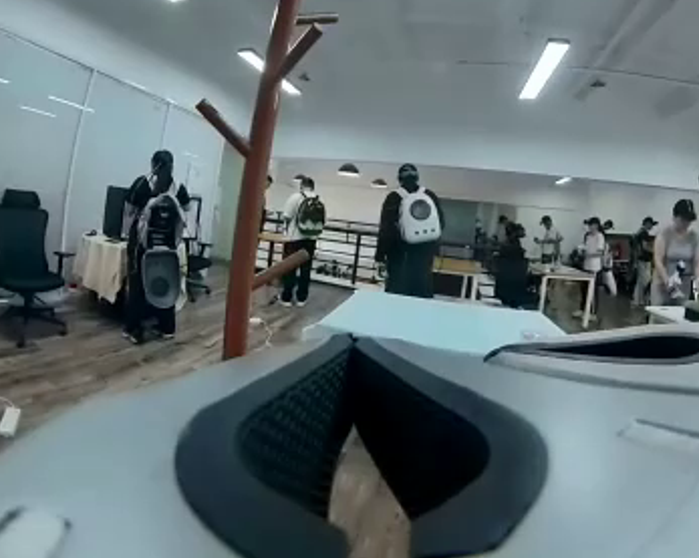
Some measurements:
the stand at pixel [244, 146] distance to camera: 0.34 m
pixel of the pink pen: not in view
